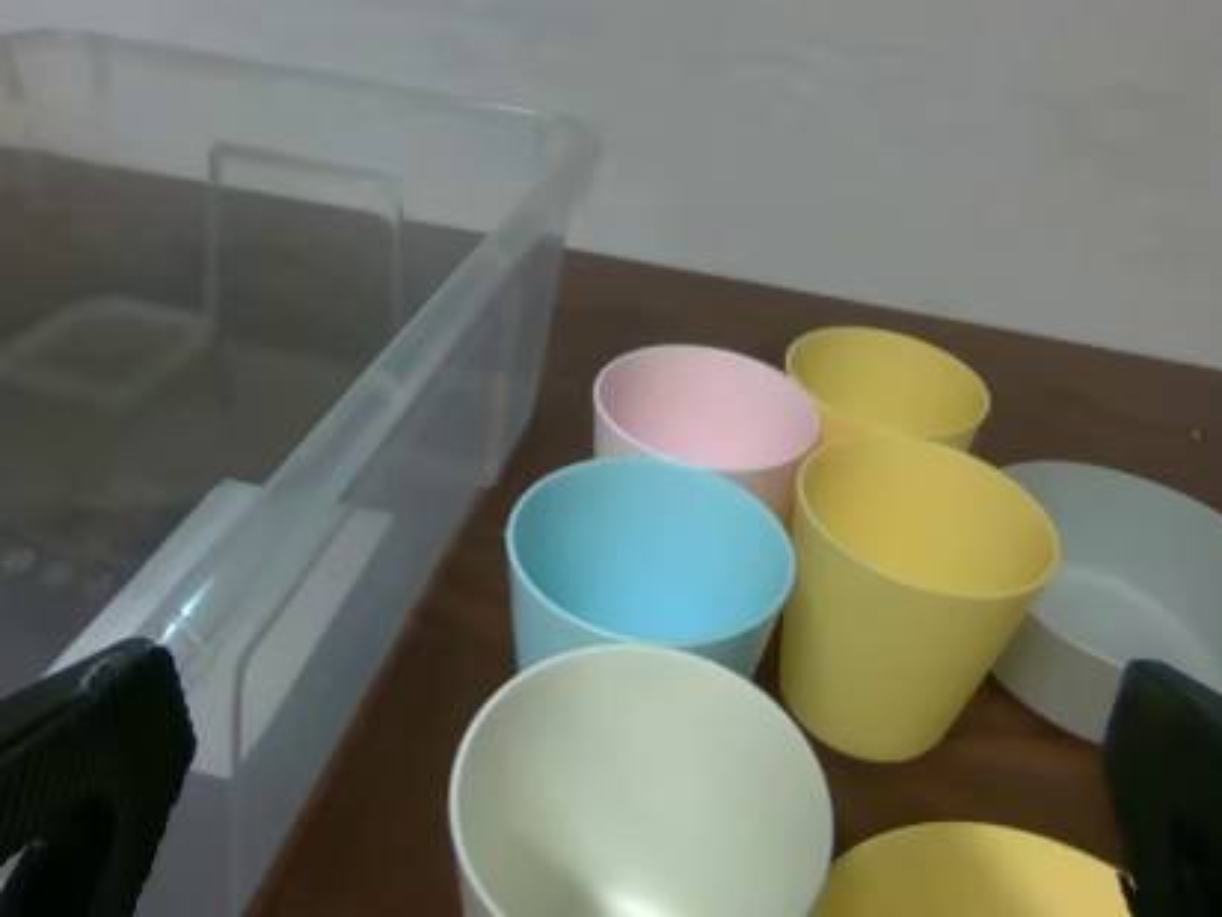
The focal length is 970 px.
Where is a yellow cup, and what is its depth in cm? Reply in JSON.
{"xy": [920, 529], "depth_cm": 32.2}
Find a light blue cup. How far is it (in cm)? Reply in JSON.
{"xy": [651, 550], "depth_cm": 29.6}
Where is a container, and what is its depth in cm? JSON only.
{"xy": [137, 307], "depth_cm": 48.1}
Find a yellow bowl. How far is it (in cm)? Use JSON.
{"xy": [941, 871], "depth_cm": 23.0}
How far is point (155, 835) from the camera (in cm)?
9.1
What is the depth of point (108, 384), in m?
0.426
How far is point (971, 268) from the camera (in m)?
0.588
